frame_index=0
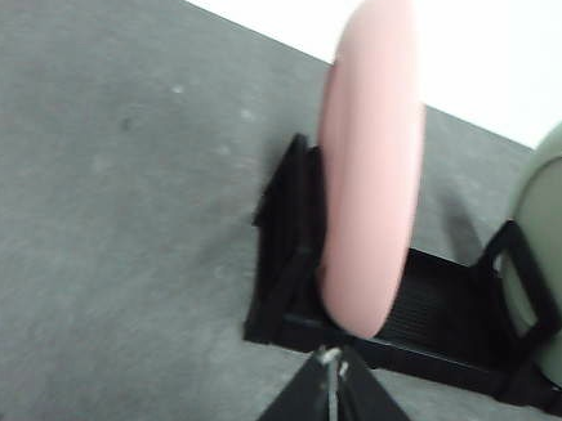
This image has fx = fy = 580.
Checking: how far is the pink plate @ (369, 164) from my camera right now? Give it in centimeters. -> 26.1 centimetres.
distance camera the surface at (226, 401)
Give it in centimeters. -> 31.3 centimetres.
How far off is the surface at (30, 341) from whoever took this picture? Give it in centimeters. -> 29.8 centimetres.
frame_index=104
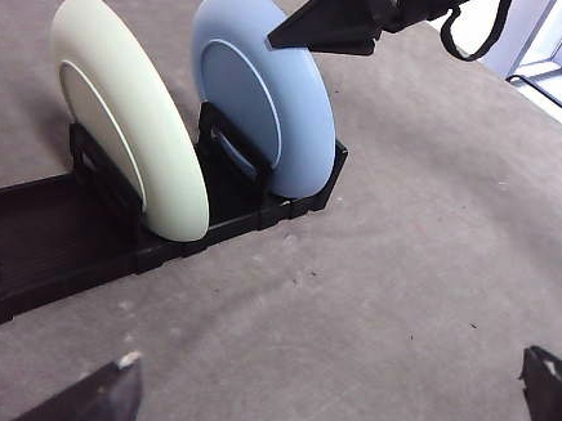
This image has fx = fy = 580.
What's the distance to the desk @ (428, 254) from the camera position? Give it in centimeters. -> 61.9 centimetres.
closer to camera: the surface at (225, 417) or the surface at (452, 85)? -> The surface at (225, 417).
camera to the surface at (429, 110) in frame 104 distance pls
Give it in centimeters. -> 85.8 centimetres.
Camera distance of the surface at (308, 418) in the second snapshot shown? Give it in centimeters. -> 43.4 centimetres.
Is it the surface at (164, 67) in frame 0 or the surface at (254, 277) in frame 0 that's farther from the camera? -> The surface at (164, 67) in frame 0.
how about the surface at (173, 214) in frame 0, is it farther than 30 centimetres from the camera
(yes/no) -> Yes.
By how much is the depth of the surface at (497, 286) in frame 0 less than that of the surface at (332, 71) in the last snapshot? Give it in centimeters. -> 42.1 centimetres.
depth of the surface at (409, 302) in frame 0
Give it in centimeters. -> 42.8 centimetres.
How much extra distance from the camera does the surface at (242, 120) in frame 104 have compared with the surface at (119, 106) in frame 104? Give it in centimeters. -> 14.5 centimetres.
